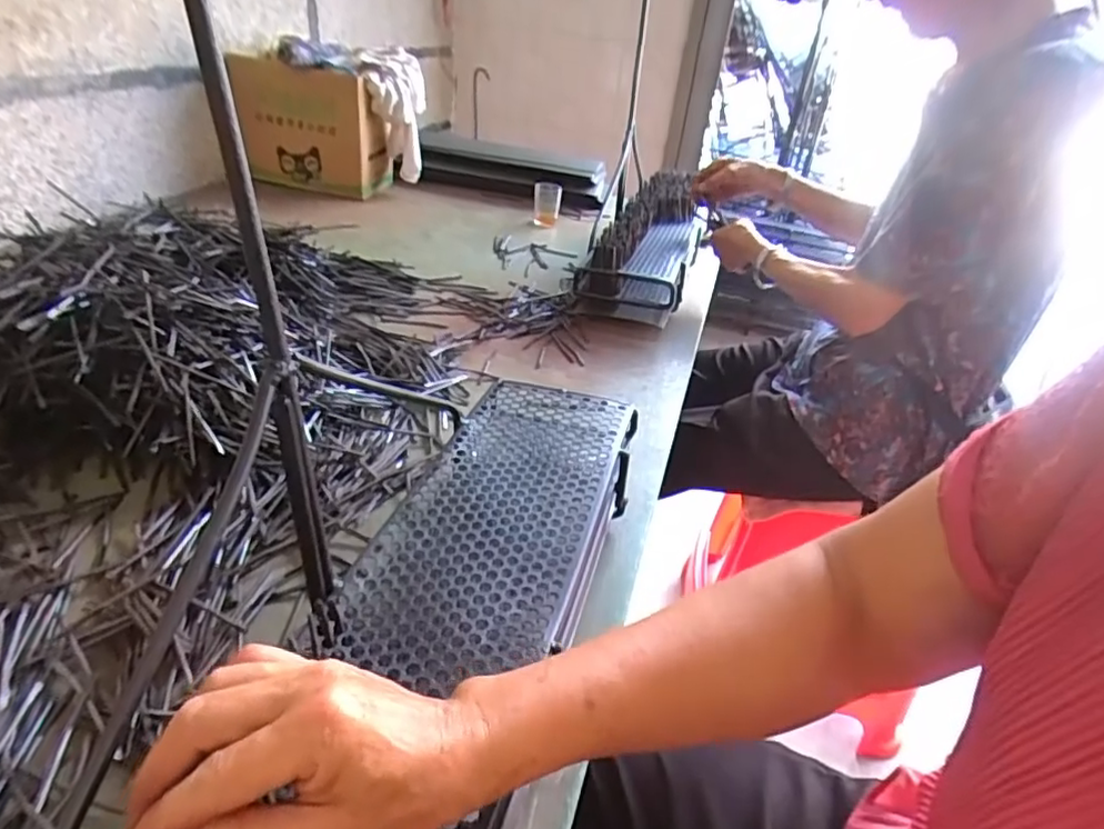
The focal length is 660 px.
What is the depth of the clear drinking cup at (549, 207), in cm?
132.7
